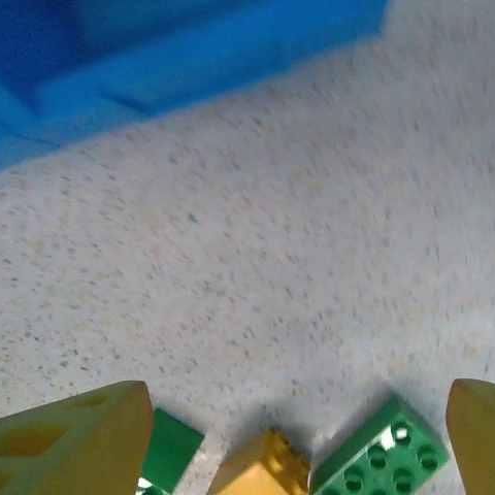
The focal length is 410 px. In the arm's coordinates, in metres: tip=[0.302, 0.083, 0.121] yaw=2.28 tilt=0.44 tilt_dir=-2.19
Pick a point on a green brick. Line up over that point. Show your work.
Green brick: at (395, 451)
Spot straight below the gripper: (322, 313)
Error right in the image ≈ 0.034 m
Error up in the image ≈ -0.061 m
Image right, in the arm's axes = (cos(yaw), sin(yaw)) = (cos(2.28), sin(2.28)) = (-0.651, 0.759)
Image up, in the arm's axes = (-sin(yaw), cos(yaw)) = (-0.759, -0.651)
Move = error right × image right + error up × image up = 0.034 × (-0.651, 0.759) + (-0.061) × (-0.759, -0.651) = (0.024, 0.066) m
Target = tip + move = (0.302, 0.083) + (0.024, 0.066) = (0.326, 0.149) m
Distance to move = √(0.024² + 0.066²) = 0.070 m
Lined up already (within 0.02 m)? 0.070 ≥ 0.02, so no
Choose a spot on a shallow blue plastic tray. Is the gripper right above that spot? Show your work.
Shallow blue plastic tray: at (69, 72)
Spot straight below the gripper: (322, 313)
Error right in the image ≈ -0.092 m
Error up in the image ≈ 0.101 m
Image right, in the arm's axes = (cos(yaw), sin(yaw)) = (cos(2.28), sin(2.28)) = (-0.651, 0.759)
Image up, in the arm's axes = (-sin(yaw), cos(yaw)) = (-0.759, -0.651)
Move = error right × image right + error up × image up = -0.092 × (-0.651, 0.759) + 0.101 × (-0.759, -0.651) = (-0.017, -0.136) m
Target = tip + move = (0.302, 0.083) + (-0.017, -0.136) = (0.285, -0.053) m
Distance to move = √((-0.017)² + (-0.136)²) = 0.137 m
Lined up (within 0.02 m)? 0.137 ≥ 0.02, so no
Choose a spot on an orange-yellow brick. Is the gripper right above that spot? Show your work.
Orange-yellow brick: at (266, 468)
Spot straight below the gripper: (322, 313)
Error right in the image ≈ -0.025 m
Error up in the image ≈ -0.066 m
Image right, in the arm's axes = (cos(yaw), sin(yaw)) = (cos(2.28), sin(2.28)) = (-0.651, 0.759)
Image up, in the arm's axes = (-sin(yaw), cos(yaw)) = (-0.759, -0.651)
Move = error right × image right + error up × image up = -0.025 × (-0.651, 0.759) + (-0.066) × (-0.759, -0.651) = (0.066, 0.024) m
Target = tip + move = (0.302, 0.083) + (0.066, 0.024) = (0.368, 0.107) m
Distance to move = √(0.066² + 0.024²) = 0.070 m
Lined up (within 0.02 m)? 0.070 ≥ 0.02, so no
